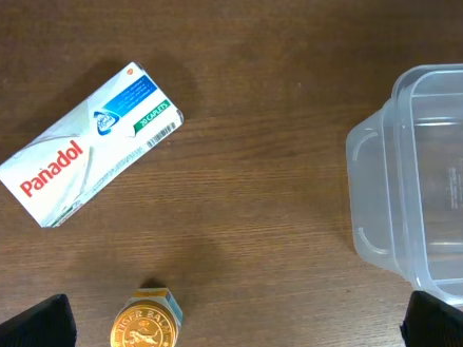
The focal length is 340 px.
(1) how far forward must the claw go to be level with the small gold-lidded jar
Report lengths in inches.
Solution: Estimated 3.0 in.
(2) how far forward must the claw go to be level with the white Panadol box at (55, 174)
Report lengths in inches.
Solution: Estimated 5.4 in.
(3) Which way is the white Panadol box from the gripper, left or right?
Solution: Hmm, left.
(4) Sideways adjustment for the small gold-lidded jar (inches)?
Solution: 2.2 in left or so.
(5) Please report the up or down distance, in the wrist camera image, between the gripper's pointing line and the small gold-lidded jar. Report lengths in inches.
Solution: Estimate: 3.5 in down.
